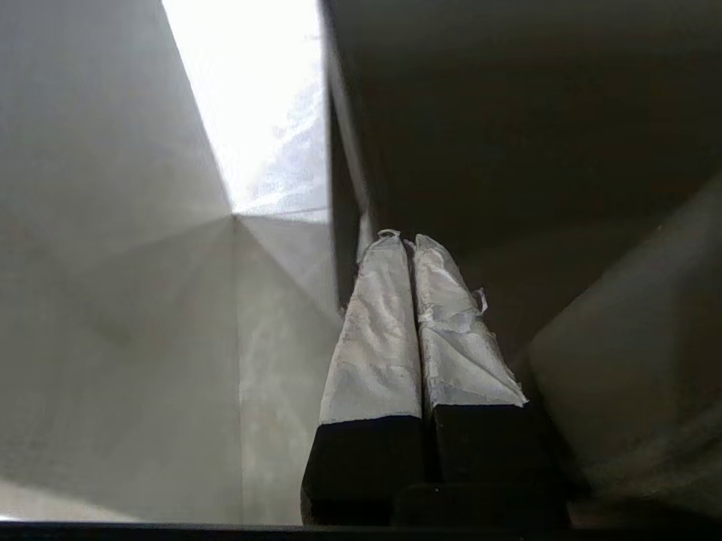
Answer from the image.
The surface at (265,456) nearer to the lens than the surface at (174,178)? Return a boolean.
false

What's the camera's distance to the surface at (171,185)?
55.4 centimeters

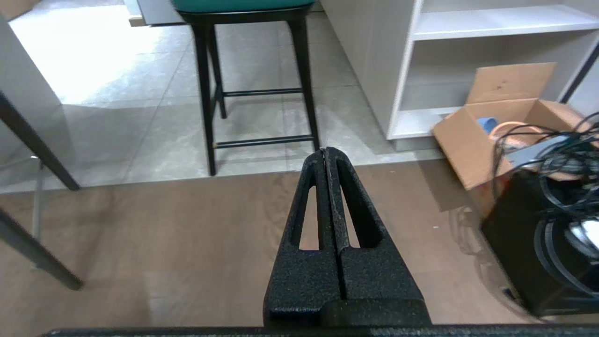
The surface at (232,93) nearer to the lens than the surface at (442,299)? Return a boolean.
false

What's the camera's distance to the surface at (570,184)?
66.7 centimeters

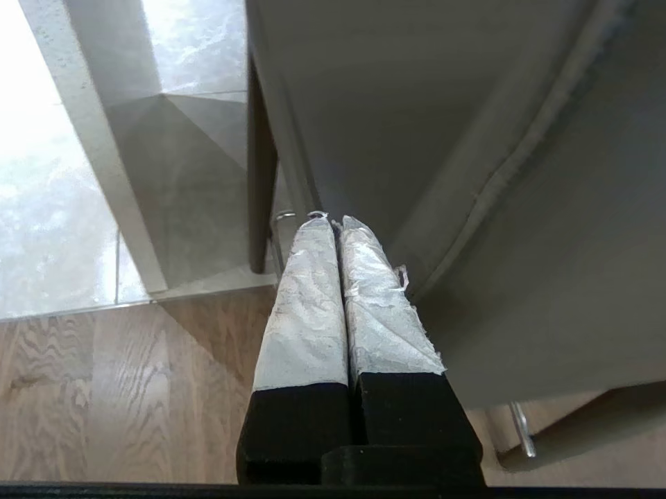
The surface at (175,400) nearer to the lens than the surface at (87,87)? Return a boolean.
false

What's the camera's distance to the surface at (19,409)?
70.6 centimeters

